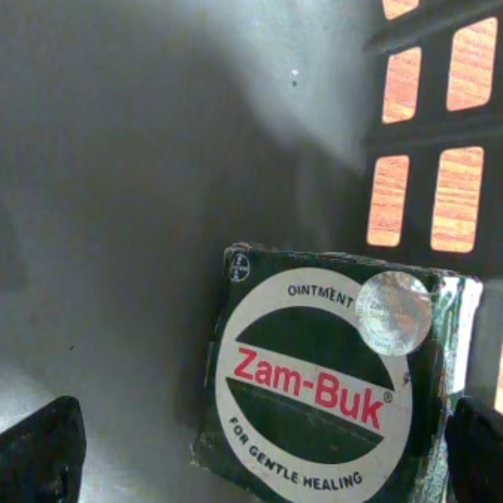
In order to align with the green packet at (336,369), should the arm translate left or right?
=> Right
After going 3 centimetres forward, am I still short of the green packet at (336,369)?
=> Nope
